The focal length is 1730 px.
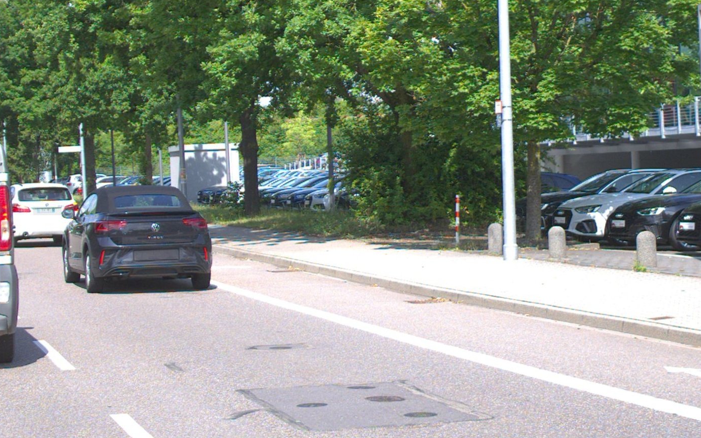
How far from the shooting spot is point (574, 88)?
27.7 m

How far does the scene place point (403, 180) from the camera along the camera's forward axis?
38099 mm

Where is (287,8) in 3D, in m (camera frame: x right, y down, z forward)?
(-1.49, -4.91, 40.56)

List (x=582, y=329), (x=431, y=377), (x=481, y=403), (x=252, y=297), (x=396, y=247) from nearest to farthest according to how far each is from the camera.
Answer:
1. (x=481, y=403)
2. (x=431, y=377)
3. (x=582, y=329)
4. (x=252, y=297)
5. (x=396, y=247)

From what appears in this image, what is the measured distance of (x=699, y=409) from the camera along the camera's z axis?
441 inches

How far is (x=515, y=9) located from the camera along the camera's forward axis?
1014 inches

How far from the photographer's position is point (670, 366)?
13.8 metres

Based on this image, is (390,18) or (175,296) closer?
(175,296)

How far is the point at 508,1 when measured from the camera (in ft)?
97.7

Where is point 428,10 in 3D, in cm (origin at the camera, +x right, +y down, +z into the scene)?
(126, -335, 2791)

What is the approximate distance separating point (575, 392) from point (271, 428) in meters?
2.54

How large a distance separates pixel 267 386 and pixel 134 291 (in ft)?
39.0

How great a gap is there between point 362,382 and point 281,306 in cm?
824

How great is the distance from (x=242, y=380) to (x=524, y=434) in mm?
3924

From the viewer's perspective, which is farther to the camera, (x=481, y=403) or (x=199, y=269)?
(x=199, y=269)

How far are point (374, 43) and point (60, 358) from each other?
19.5 metres

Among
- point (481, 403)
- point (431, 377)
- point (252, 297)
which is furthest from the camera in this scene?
point (252, 297)

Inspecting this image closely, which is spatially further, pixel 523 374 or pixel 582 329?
pixel 582 329

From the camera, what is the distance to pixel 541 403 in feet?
38.6

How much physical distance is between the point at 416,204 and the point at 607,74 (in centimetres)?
714

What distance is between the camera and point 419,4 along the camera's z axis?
1099 inches

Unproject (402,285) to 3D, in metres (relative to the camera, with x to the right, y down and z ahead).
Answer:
(0.73, 0.92, 24.43)

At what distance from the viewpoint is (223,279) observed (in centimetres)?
2435
